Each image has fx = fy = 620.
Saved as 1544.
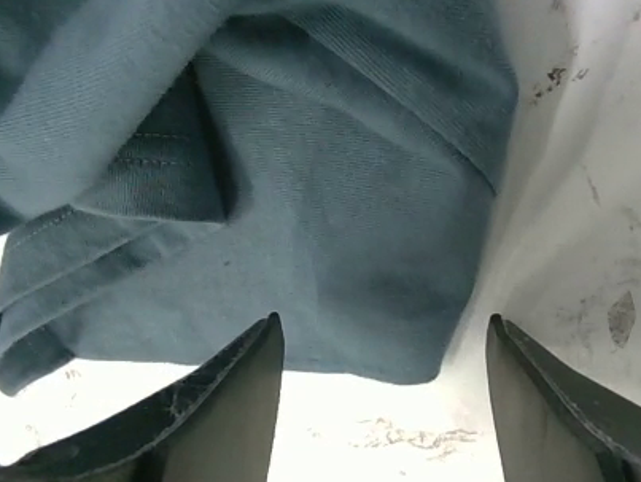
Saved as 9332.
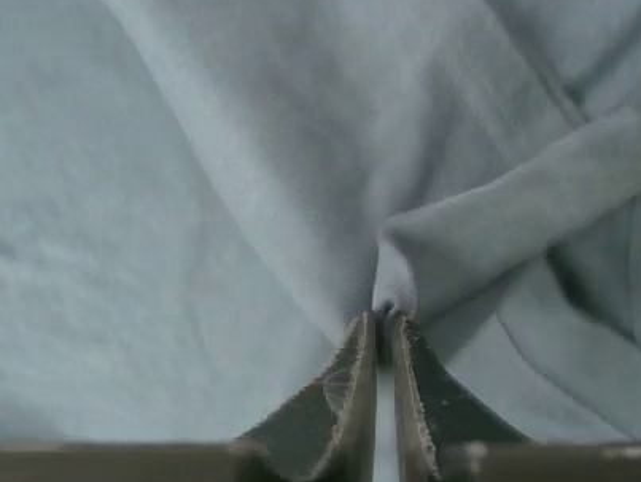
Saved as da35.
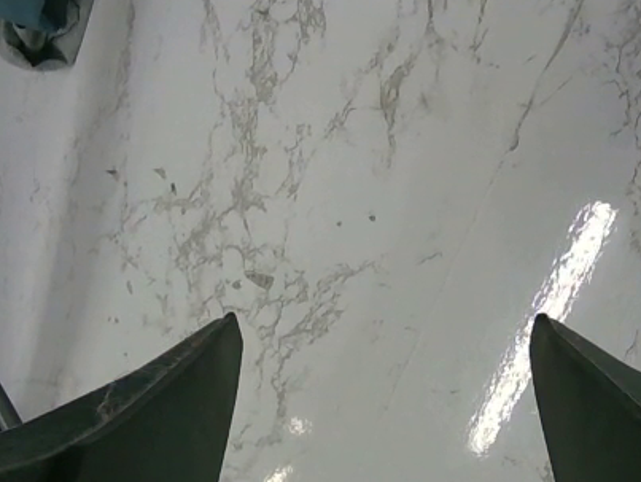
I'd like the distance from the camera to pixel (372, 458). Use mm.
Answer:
311
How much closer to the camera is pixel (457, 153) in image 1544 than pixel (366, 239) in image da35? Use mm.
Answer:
191
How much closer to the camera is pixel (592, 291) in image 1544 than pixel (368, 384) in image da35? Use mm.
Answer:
179
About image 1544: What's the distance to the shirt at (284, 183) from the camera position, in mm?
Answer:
158
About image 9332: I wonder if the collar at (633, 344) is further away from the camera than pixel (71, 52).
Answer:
No.
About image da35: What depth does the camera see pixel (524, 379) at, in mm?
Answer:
252
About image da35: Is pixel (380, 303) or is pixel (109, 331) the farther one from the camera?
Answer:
pixel (109, 331)
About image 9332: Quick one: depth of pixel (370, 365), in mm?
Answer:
116
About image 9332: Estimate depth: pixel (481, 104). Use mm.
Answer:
198
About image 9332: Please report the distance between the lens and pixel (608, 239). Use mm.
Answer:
193
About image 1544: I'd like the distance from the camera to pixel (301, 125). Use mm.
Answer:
148
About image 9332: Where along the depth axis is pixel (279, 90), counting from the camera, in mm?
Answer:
217
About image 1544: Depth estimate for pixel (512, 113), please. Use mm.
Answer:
122
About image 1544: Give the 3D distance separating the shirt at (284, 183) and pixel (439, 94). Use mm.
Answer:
54
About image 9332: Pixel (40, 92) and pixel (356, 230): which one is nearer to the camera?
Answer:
pixel (356, 230)
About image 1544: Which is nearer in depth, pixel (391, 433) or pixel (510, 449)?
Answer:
pixel (510, 449)
